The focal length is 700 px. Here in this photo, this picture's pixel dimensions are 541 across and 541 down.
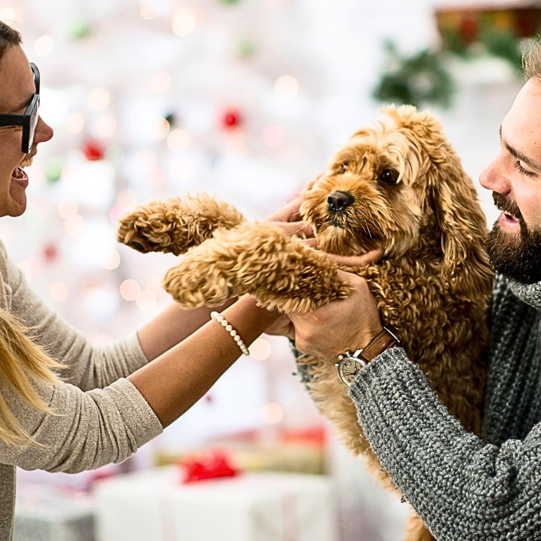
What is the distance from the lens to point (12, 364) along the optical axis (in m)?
1.21

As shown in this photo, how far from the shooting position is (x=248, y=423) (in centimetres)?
383

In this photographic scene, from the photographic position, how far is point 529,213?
1.25 metres

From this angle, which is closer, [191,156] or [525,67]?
[525,67]

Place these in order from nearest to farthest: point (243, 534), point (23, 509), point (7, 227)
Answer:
point (243, 534) → point (23, 509) → point (7, 227)

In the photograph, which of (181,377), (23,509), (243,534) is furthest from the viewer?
(23,509)

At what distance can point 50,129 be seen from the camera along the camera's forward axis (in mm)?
1465

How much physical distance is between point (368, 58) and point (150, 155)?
1.36 metres

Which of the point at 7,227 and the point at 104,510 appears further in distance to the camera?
the point at 7,227

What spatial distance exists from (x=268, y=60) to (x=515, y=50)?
1.35 m

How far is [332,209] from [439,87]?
5.81 ft

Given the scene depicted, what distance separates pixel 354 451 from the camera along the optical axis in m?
1.48

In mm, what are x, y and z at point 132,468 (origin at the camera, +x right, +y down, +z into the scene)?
(-817, 1178, 4141)

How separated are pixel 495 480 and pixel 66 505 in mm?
2967

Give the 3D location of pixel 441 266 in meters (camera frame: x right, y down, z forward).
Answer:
(0.35, -0.01, 1.44)

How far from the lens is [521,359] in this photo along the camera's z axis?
142 centimetres

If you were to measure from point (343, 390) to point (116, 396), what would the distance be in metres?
0.46

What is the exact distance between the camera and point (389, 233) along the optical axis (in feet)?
4.61

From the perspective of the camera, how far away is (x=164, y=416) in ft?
4.28

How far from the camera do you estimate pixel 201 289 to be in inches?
46.8

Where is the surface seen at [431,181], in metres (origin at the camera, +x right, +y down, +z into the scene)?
(0.34, -0.19, 1.45)

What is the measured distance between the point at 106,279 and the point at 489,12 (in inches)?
98.4

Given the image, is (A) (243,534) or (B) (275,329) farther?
(A) (243,534)
